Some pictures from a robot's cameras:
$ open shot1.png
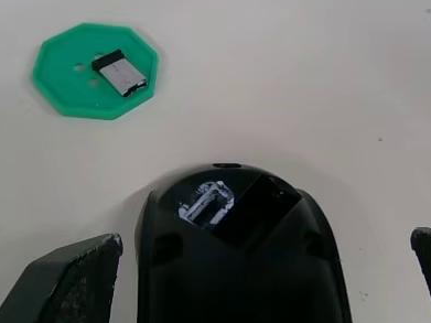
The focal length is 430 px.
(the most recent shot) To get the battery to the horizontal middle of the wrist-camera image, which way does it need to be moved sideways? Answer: right
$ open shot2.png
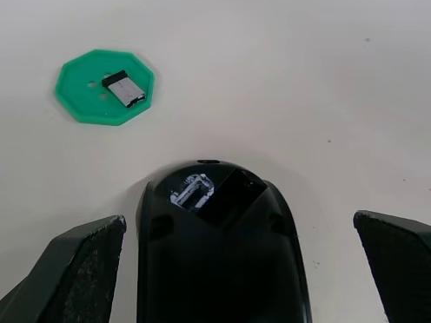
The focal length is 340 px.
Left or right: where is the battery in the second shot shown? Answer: left
